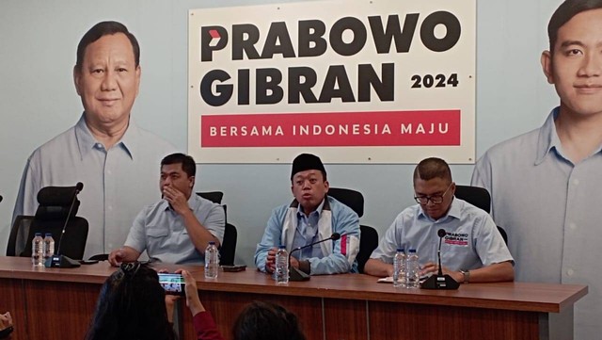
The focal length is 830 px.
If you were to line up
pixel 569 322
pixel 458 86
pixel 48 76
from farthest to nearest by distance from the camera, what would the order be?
pixel 48 76, pixel 458 86, pixel 569 322

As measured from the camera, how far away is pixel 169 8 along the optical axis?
5516mm

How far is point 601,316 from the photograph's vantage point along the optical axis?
15.0ft

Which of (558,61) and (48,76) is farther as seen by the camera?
(48,76)

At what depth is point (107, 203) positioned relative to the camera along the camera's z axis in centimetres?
575

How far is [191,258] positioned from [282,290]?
4.27 ft

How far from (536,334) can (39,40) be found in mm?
4234

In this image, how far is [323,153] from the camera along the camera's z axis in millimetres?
5180

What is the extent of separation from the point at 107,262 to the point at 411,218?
1.70m

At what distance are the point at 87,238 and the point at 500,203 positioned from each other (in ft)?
8.69

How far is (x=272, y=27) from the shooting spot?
5277mm

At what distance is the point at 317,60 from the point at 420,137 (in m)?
0.80

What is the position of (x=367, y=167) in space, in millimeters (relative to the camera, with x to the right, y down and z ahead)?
(406, -17, 5082)

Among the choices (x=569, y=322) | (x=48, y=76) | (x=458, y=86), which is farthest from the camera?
(x=48, y=76)

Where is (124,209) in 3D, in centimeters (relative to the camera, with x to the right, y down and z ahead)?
(-121, 27, 572)

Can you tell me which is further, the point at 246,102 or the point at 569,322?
the point at 246,102

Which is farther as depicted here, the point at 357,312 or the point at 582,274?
the point at 582,274

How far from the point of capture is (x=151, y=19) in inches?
220

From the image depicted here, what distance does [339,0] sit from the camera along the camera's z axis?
5.12m

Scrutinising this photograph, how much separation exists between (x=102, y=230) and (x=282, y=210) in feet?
5.92

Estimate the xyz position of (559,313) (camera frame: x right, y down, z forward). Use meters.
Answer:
(0.96, 0.53, 3.10)

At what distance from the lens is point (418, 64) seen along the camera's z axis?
195 inches

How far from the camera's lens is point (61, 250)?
4.91 metres
